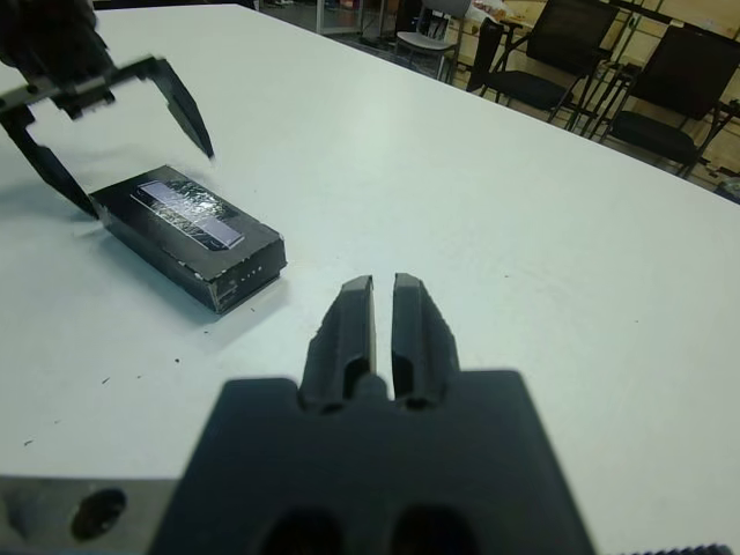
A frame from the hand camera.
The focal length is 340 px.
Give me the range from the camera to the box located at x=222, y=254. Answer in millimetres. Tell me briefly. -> About 195 millimetres from the camera.
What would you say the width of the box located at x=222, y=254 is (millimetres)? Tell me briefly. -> 60 millimetres, roughly.
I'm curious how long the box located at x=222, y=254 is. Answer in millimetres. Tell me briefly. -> 119 millimetres.
